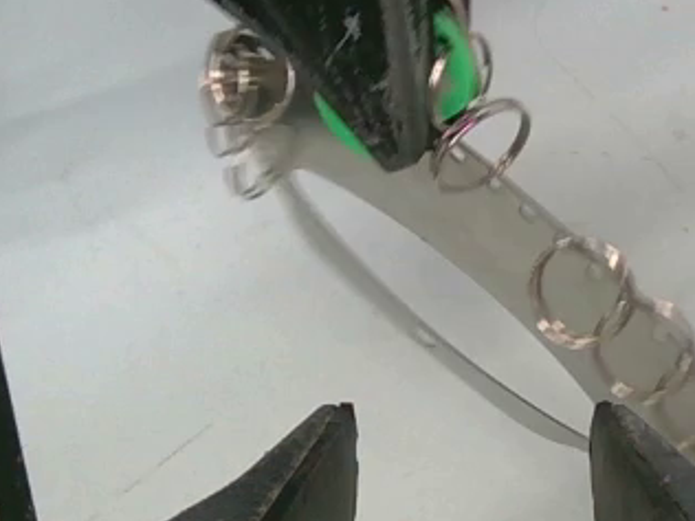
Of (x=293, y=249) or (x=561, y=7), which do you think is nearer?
(x=293, y=249)

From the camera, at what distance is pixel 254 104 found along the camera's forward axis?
0.653ft

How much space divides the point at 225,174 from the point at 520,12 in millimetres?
190

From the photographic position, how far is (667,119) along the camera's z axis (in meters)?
0.462

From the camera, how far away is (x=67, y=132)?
20.42 inches

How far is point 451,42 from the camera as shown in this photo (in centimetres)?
16.4

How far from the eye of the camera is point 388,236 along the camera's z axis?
44.1 cm

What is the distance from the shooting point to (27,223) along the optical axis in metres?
0.481

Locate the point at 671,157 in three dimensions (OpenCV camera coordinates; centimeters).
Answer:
(15.7, -5.0, 44.6)

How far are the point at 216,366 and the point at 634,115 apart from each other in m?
0.239

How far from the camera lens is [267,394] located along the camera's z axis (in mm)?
397

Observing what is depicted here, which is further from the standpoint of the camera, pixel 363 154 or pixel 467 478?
pixel 467 478

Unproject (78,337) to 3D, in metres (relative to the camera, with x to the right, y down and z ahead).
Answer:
(-0.116, 0.034, 0.432)

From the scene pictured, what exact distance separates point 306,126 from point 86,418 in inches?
9.93

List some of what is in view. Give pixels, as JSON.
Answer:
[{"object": "keyring", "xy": [623, 300]}]

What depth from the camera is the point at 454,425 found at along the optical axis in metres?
0.373

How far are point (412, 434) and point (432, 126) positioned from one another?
0.724 ft

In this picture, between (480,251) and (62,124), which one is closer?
(480,251)
